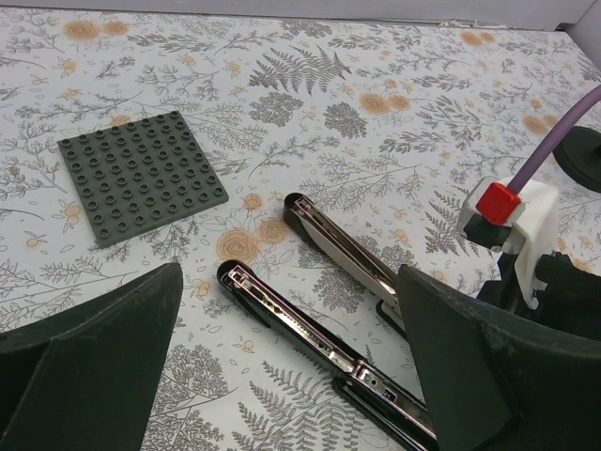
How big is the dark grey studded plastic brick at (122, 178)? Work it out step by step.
True size ~ 12.4 cm
Edge pixels: (80, 195), (200, 149)
Size in the image = sqrt((200 - 80)**2 + (195 - 149)**2) = 129 px
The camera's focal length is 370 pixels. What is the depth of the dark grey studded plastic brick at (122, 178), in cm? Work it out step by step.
Distance = focal length * true size / size in the image = 370 * 12.4 / 129 = 35.6 cm
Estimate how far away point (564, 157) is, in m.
0.51
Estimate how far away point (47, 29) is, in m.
0.45
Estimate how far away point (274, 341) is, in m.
0.32
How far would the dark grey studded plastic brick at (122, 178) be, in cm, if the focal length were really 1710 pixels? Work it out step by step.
Distance = focal length * true size / size in the image = 1710 * 12.4 / 129 = 164.4 cm
